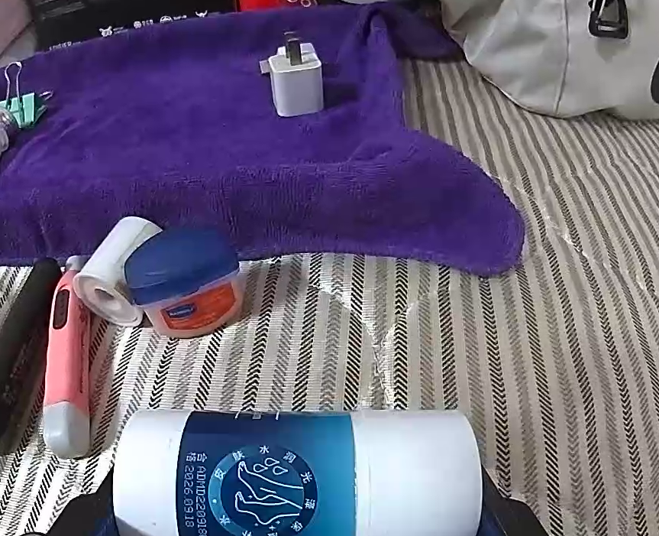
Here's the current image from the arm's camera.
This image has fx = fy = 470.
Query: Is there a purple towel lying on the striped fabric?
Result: Yes, a purple towel is spread over the striped fabric.
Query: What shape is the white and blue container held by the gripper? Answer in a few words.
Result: A cylinder
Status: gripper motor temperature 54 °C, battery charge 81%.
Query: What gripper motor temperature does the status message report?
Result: The gripper motor temperature is reported as 54 °C.
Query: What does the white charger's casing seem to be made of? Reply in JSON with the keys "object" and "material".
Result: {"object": "white charger", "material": "plastic"}
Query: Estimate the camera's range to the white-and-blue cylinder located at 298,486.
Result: Close to 8.1cm.
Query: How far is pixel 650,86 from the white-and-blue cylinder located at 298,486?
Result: The distance is about 29.8cm.
